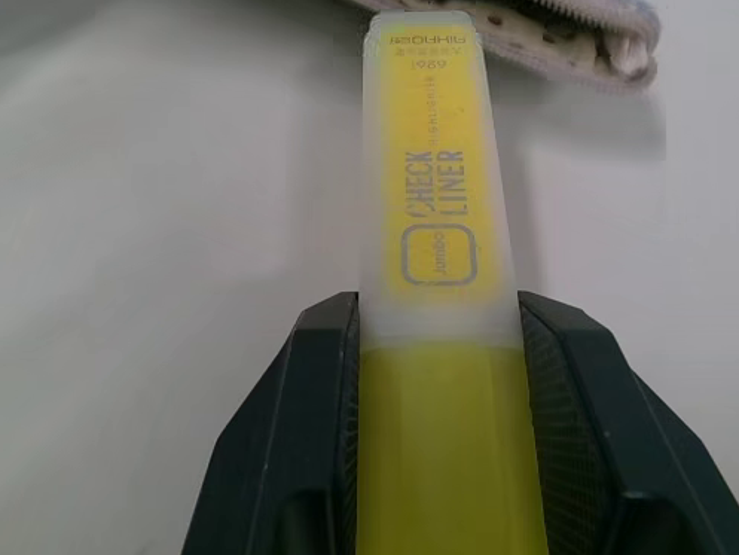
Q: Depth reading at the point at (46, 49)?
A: 5.9 inches
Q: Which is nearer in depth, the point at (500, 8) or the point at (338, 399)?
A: The point at (338, 399)
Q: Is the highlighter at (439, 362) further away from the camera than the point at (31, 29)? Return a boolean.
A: False
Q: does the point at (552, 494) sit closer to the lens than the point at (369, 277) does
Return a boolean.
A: True
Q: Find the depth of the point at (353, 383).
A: 2.9 inches
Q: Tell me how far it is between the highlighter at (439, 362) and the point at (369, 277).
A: 0.7 inches
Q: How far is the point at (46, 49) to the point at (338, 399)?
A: 5.4 inches
